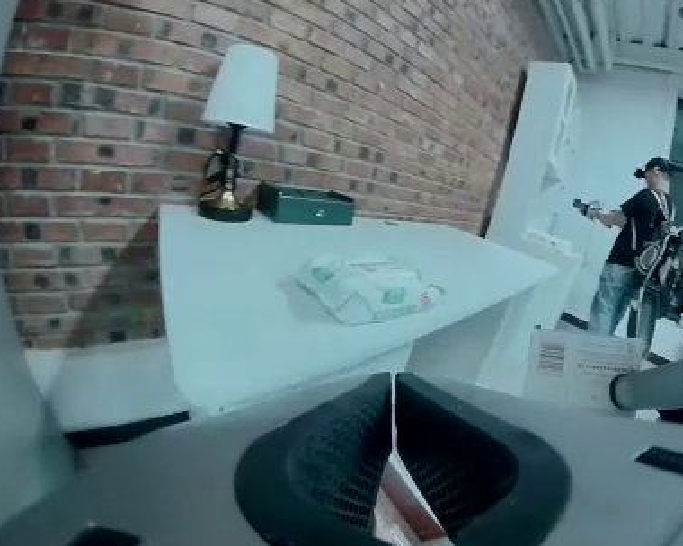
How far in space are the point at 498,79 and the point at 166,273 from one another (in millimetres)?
1912

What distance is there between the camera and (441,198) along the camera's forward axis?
4.482 ft

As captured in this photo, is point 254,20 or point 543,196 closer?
point 254,20

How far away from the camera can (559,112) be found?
121.9 centimetres

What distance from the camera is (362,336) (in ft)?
1.036

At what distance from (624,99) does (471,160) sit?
2308 millimetres

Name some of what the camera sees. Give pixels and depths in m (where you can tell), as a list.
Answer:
- red brick wall (173, 2)
- white-shaded lamp (238, 128)
- white desk (238, 309): 0.318 m

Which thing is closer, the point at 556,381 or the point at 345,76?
the point at 556,381

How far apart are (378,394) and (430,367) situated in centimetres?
113.8

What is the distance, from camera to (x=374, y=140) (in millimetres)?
964

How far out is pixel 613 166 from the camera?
1.754m

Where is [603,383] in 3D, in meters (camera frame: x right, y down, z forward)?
(0.204, 0.097, 0.154)

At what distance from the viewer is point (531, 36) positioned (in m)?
1.283

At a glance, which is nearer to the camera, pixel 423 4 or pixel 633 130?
pixel 423 4

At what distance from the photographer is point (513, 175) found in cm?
153.3

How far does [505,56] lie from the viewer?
1.205 meters

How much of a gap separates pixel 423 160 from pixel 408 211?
25.2cm

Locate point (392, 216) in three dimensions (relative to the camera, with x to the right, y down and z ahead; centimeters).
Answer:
(22.8, -25.6, 119.5)
